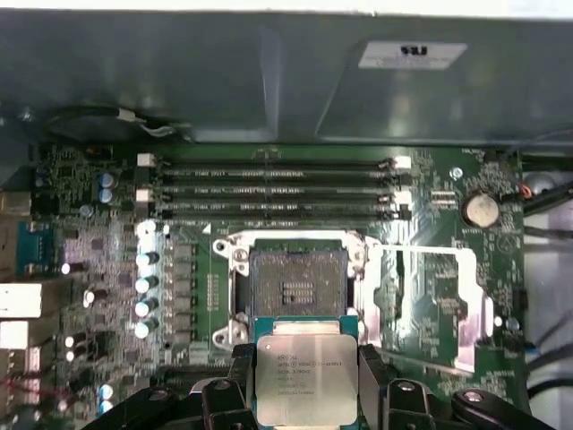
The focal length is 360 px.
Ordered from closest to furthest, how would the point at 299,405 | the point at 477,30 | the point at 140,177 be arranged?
1. the point at 477,30
2. the point at 299,405
3. the point at 140,177

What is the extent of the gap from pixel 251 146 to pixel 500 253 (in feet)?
0.559

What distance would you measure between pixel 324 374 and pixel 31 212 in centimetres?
17.3

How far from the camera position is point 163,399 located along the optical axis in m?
0.103

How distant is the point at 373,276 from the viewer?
20.8 cm

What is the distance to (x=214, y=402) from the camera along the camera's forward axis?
0.101 m

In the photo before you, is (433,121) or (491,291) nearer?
(433,121)

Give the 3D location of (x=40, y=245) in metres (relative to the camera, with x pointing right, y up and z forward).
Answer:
(-0.144, -0.016, 0.208)

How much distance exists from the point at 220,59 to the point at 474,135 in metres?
0.157

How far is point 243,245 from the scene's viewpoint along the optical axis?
21.4cm

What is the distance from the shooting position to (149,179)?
0.202 meters

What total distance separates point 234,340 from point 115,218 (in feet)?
0.337

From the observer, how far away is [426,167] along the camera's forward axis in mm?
222

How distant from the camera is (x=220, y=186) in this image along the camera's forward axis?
0.215 metres

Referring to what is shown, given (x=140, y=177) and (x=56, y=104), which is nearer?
(x=56, y=104)

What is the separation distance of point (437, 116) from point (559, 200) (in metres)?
0.130

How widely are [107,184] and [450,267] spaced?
0.701ft

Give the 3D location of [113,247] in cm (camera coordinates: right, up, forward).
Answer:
(-10.4, -1.8, 21.4)

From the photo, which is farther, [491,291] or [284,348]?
[491,291]

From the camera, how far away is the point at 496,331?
0.221 metres

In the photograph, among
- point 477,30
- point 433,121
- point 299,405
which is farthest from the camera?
point 433,121

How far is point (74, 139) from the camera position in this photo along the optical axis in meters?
0.197

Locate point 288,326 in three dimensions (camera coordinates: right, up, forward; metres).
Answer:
(0.002, -0.046, 0.152)
